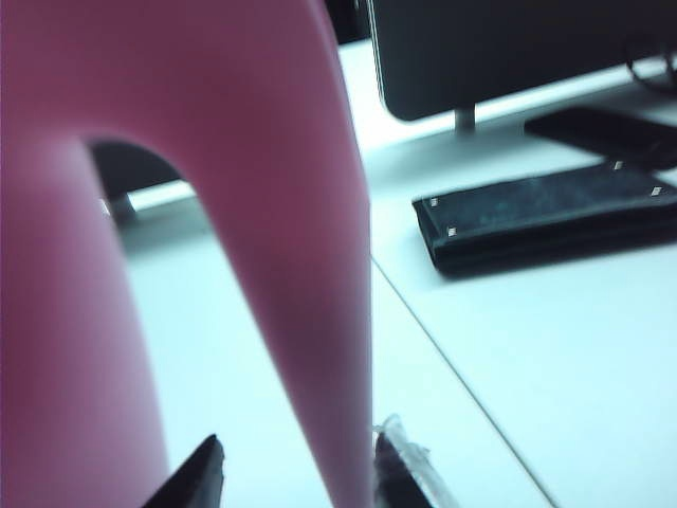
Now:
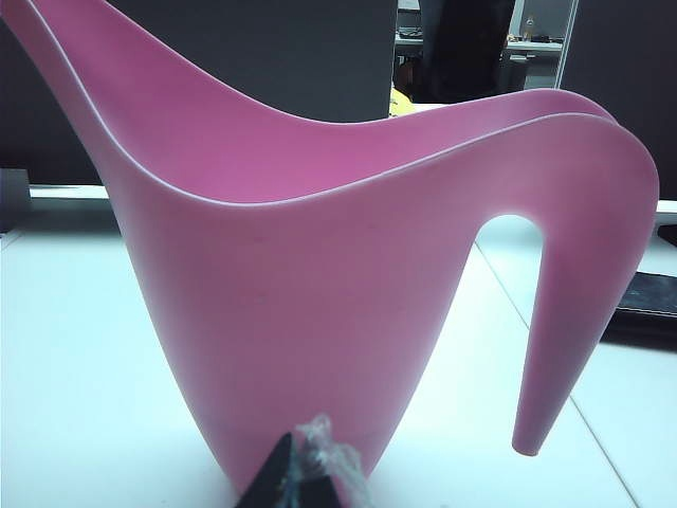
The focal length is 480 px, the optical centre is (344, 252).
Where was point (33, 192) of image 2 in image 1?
out of view
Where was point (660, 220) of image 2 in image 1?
[529, 116]
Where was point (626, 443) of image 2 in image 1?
[529, 409]
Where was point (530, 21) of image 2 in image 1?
out of view
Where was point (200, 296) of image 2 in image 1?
out of view
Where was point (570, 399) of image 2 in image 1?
[453, 369]
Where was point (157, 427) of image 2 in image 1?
out of view
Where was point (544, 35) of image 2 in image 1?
out of view
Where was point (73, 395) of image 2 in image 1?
out of view
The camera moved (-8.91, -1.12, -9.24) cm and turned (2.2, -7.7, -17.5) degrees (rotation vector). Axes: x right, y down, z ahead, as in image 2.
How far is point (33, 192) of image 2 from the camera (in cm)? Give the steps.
Same point in image 1: out of view, so can't triangulate
Estimated depth ≈ 59.9 cm
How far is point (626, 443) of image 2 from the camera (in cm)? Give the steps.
Same point in image 1: (529, 409)
Lens distortion: small
With the camera's turn undone = (529, 409) rotated by (-2.2, 7.7, 17.5) degrees = (546, 502)
Parallax in x = 546 − 626 = -80 px
Pixels from centre = 546 − 344 = 202 px
Depth = (focal length × move right − pixels from centre × move ahead) / parallax = (480 × (-8.91) − 202 × (-9.24)) / (-80) = (-4276.8 − (-1866.48)) / (-80) = -2410.32 / (-80) = 30.1 cm
